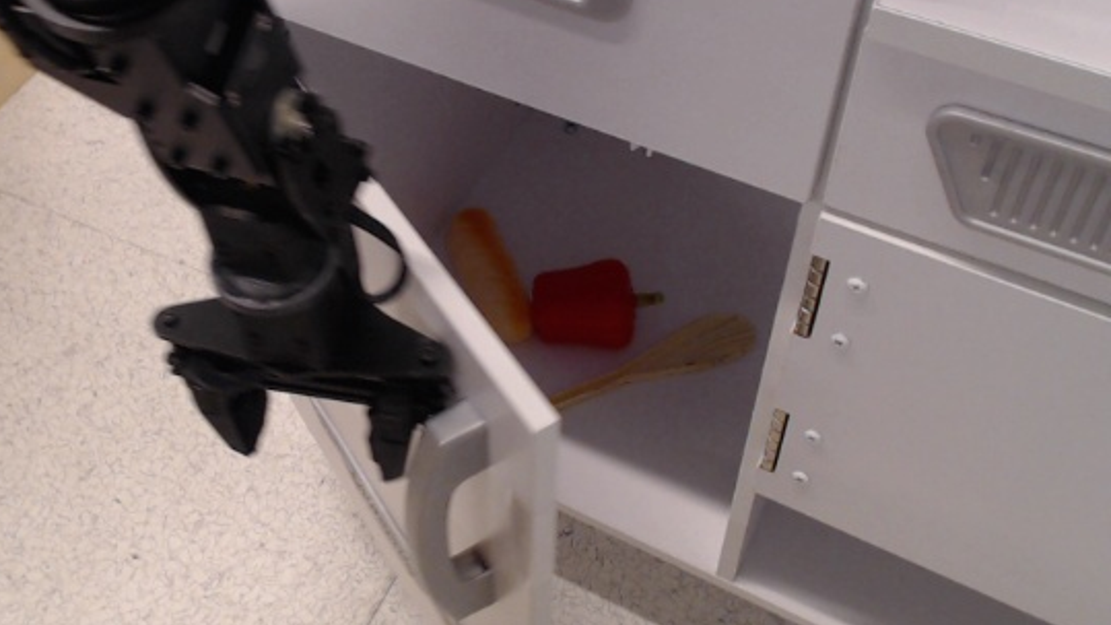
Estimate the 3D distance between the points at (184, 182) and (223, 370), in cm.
9.9
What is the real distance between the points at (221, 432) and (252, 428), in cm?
1.7
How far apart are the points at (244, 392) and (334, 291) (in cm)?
7.2
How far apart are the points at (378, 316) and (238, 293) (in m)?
0.062
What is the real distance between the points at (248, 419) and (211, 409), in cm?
2.5
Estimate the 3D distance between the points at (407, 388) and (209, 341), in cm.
6.9
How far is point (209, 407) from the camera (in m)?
0.444
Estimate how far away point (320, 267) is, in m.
0.386
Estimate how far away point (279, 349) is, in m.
0.410
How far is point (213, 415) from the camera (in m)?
0.449
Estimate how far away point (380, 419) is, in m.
0.424
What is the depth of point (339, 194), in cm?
37.2
